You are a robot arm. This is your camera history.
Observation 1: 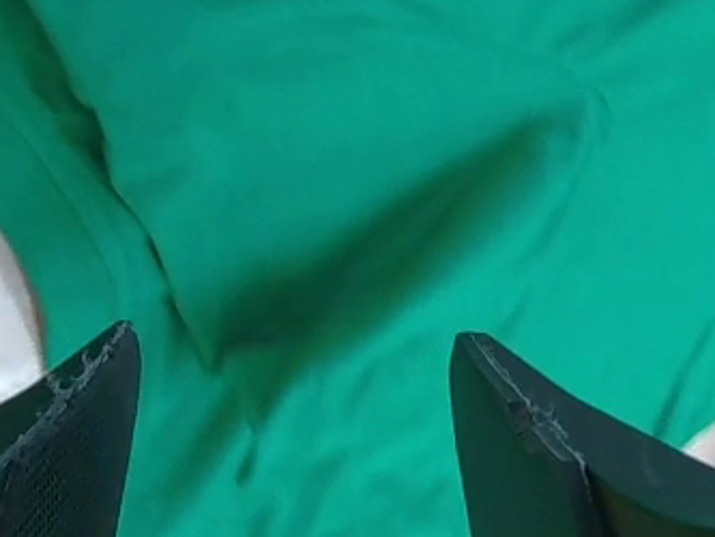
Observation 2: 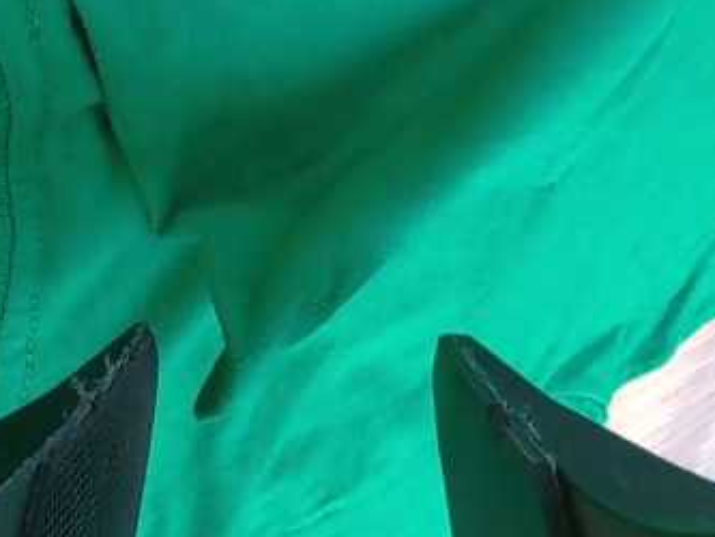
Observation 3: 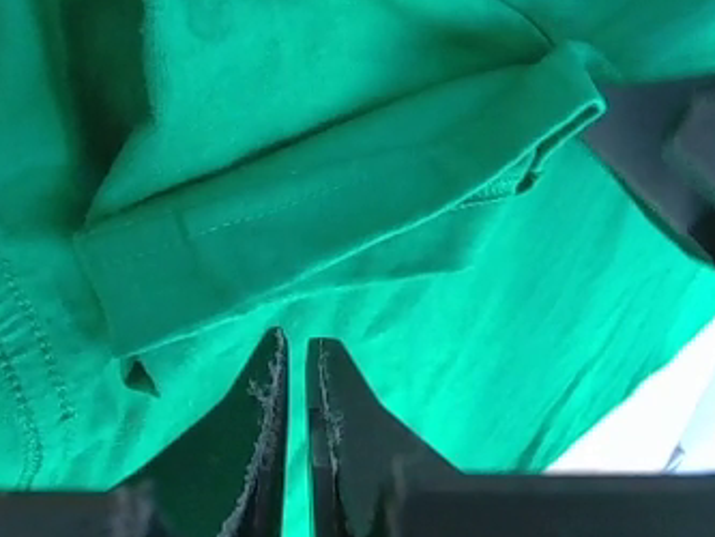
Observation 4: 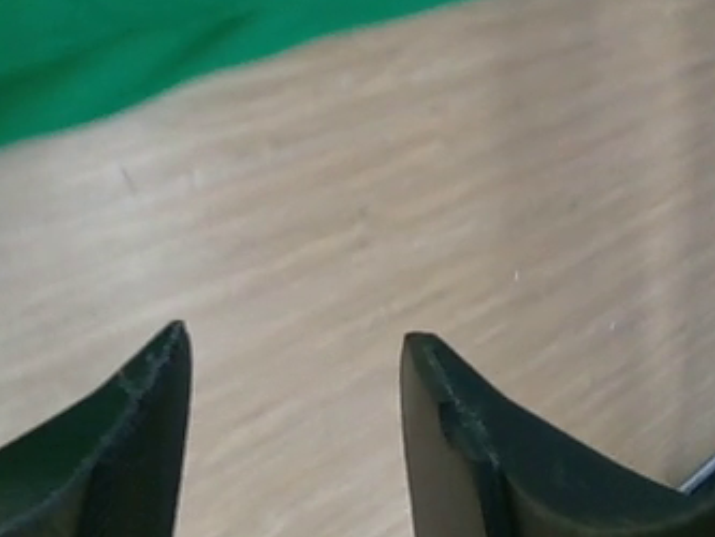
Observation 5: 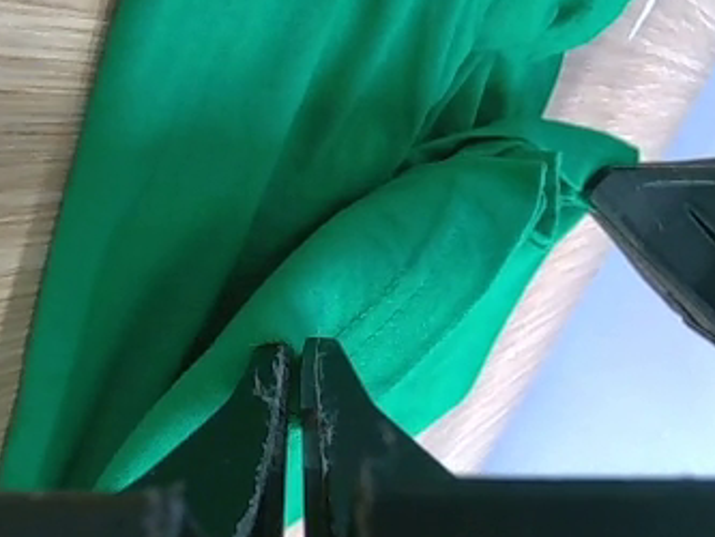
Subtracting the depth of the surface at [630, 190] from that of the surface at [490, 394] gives 36.2 centimeters.
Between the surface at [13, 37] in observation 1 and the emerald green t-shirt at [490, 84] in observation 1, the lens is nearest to the surface at [13, 37] in observation 1.
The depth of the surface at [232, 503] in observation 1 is 27.1 centimeters.
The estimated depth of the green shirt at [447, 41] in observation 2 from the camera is 19.0 centimeters.
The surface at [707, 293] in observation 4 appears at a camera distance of 55.6 centimeters.
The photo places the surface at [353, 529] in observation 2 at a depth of 28.8 centimeters.
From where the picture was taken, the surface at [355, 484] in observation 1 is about 30.6 centimeters away.
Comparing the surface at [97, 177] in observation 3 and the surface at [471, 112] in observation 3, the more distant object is the surface at [471, 112] in observation 3.
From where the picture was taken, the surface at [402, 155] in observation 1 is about 26.8 centimeters away.
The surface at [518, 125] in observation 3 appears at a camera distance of 20.3 centimeters.
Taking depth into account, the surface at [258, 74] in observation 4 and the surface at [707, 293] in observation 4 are 38.1 centimeters apart.
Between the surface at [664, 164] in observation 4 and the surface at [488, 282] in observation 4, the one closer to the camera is the surface at [488, 282] in observation 4.
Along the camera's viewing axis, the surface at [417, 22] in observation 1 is 25.7 centimeters out.
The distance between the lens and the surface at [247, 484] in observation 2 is 22.7 centimeters.
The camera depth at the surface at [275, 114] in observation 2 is 17.0 centimeters.
